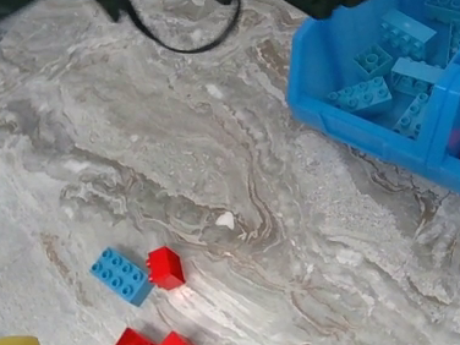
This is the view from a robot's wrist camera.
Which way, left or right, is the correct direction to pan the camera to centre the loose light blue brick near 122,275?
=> left
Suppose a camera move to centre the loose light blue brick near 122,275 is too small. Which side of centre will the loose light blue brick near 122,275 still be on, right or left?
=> left
